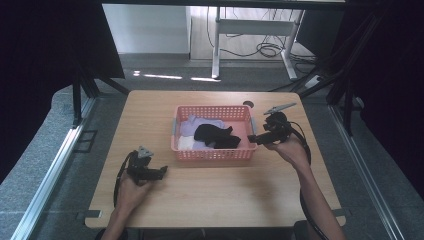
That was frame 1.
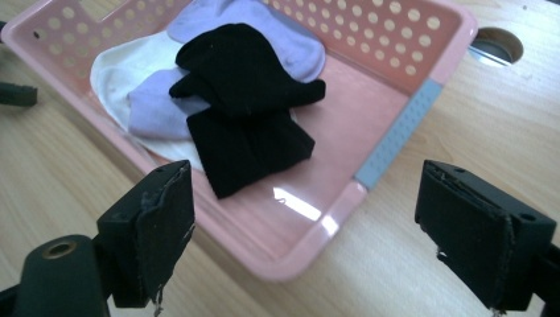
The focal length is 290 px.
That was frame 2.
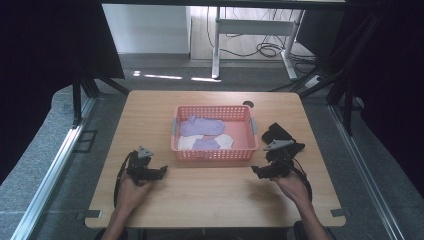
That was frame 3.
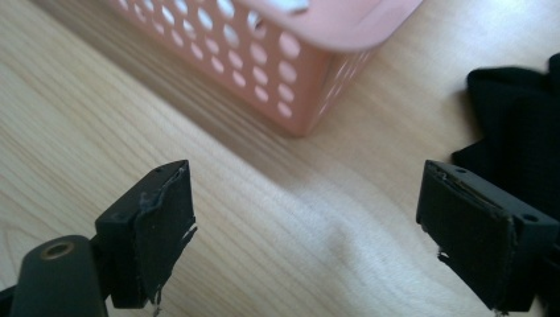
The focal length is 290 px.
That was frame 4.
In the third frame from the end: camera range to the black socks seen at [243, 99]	0.234 meters.
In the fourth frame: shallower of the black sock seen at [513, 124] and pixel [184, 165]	Pixel [184, 165].
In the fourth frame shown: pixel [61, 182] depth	0.151 meters.
